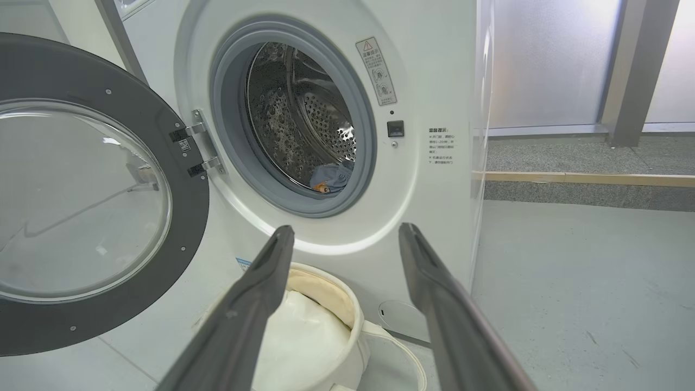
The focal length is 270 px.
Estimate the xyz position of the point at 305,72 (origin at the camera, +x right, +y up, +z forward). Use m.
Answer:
(-0.110, 0.345, 0.749)

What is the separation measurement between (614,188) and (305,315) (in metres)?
1.048

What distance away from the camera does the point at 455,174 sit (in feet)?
1.159

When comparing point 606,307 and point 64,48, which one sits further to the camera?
point 606,307

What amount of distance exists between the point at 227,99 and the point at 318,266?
1.276 feet

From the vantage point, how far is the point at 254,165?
1.934 ft

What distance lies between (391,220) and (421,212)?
66 mm

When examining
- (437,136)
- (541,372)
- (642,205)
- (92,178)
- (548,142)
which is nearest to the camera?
(437,136)

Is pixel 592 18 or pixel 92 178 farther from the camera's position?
pixel 592 18

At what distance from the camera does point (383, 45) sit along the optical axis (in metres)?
0.326

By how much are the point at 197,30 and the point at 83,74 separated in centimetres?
18.6

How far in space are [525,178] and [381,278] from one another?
0.754 m

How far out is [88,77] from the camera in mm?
397

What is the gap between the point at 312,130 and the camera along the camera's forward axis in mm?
861

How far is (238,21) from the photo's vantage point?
0.405 meters

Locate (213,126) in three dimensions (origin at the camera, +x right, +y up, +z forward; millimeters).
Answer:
(-273, 142, 553)

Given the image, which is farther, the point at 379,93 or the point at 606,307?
the point at 606,307

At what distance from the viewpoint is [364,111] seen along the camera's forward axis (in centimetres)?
38.3

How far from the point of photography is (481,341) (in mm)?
60

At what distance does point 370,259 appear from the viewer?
1.652ft

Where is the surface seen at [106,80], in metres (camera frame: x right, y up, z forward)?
(-0.385, 0.185, 0.415)

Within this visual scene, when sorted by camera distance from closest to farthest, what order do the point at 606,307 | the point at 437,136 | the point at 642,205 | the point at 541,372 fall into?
the point at 437,136 → the point at 541,372 → the point at 606,307 → the point at 642,205

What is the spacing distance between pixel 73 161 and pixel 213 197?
0.941 ft
